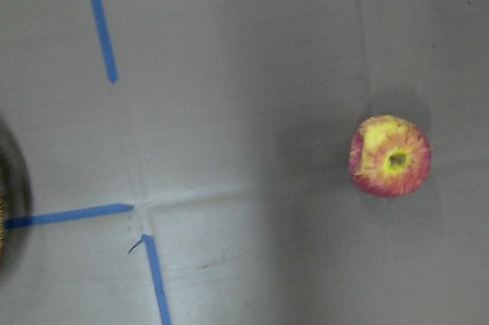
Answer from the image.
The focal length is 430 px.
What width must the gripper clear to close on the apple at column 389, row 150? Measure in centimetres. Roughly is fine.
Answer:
7cm
